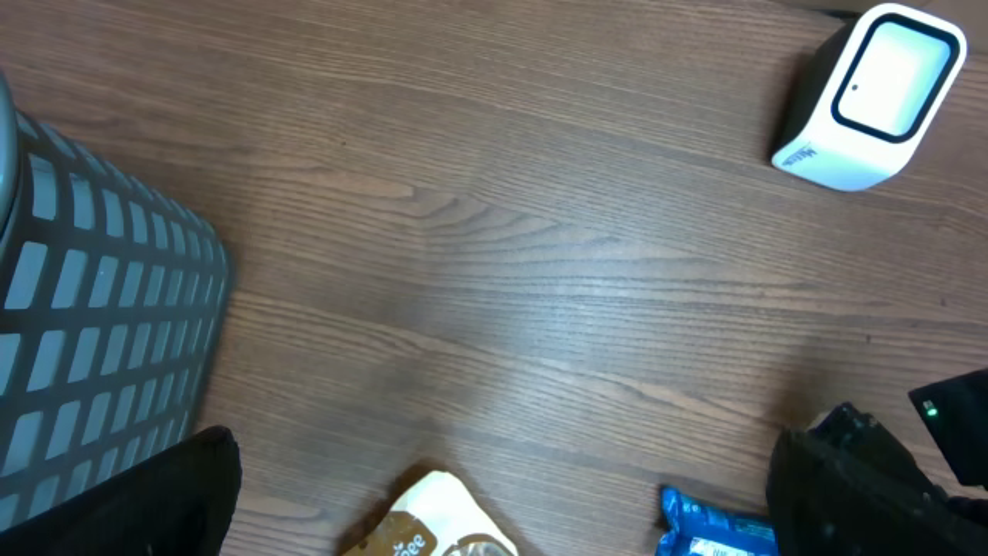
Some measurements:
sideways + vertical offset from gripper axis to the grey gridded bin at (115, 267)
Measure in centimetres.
left by 18.7 cm / down by 3.0 cm
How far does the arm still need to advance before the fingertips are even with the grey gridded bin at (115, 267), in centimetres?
roughly 15.0 cm
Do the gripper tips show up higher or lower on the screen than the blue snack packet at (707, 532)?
higher
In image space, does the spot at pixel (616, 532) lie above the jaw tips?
no
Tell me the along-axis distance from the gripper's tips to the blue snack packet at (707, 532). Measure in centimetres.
roughly 20.8 cm
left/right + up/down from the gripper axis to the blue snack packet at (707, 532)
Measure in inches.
right by 6.9 in / down by 11.7 in
